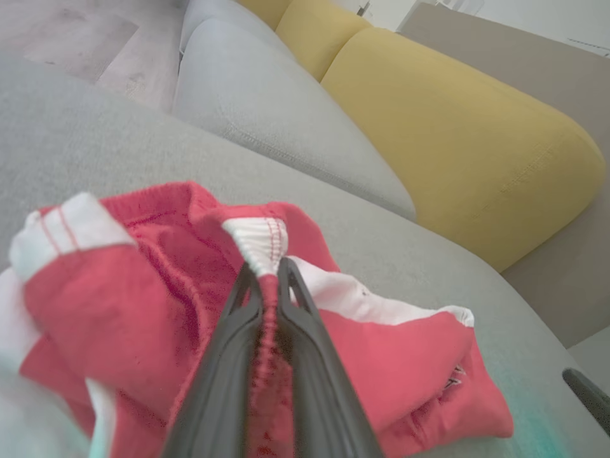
What depth would a depth sensor at the camera report for the spot at x=56, y=98? In inches, please. Return JSON. Answer: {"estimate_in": 9.0}
Depth to the spot at x=584, y=245, please. In inches, please. Return JSON. Answer: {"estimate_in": 32.8}
The spot at x=460, y=419 is how far from the camera? In inches, please. Return JSON. Answer: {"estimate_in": 6.9}
How far from the camera would you say the spot at x=68, y=340 is? In inches, please. Return JSON. Answer: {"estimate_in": 3.4}
distance from camera to the spot at x=600, y=267? In inches, please. Return JSON. Answer: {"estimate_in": 31.4}
